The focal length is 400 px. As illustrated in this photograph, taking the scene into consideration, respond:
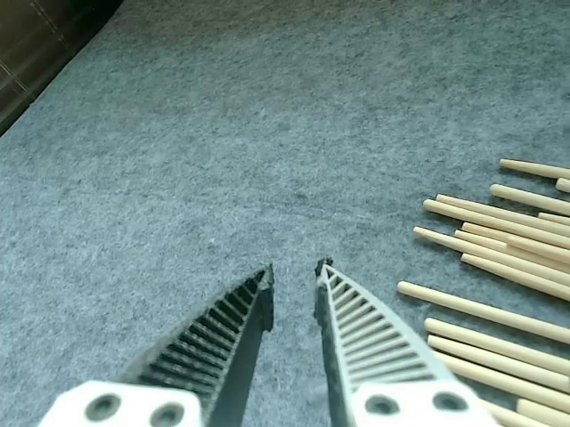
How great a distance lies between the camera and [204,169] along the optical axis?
11.23 inches

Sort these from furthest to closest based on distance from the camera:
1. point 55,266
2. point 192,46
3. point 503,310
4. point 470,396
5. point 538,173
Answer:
1. point 192,46
2. point 55,266
3. point 538,173
4. point 503,310
5. point 470,396

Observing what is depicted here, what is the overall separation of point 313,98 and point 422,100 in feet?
0.251

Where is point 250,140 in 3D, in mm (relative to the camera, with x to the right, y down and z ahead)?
(-24, -52, 287)

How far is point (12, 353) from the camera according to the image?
245mm

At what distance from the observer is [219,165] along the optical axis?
0.926 feet

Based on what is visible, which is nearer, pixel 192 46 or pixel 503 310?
pixel 503 310

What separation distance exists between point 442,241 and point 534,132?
0.084 m

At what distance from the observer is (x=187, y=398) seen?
0.073m

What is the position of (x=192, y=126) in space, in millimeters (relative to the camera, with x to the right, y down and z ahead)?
(-72, -69, 319)

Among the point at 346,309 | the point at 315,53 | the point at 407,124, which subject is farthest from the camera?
the point at 315,53

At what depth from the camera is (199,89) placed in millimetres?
347

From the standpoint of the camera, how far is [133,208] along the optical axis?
28.6cm

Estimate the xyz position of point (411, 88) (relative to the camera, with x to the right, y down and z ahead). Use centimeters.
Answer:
(8.4, -8.2, 26.4)

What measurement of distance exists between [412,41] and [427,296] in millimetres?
198

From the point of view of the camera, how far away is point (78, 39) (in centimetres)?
52.0

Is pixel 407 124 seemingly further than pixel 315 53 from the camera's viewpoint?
No

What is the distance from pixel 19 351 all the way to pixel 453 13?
36.9 cm

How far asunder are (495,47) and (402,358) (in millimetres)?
247

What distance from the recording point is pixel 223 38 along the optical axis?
0.385 m

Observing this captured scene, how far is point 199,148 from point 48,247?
0.427 feet

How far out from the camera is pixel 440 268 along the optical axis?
0.190 metres

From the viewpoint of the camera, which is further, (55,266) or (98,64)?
(98,64)
